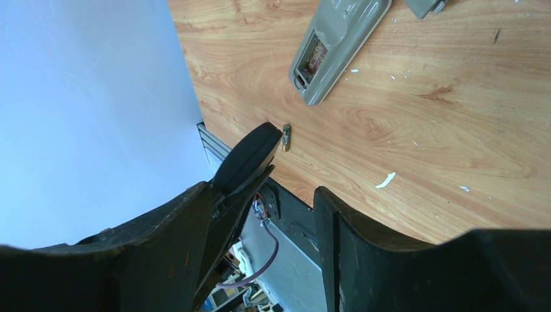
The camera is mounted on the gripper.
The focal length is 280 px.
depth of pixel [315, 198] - 134 mm.
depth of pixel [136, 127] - 698 mm.
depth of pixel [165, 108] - 719 mm.
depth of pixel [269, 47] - 336 mm.
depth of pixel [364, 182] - 290 mm.
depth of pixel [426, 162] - 217 mm.
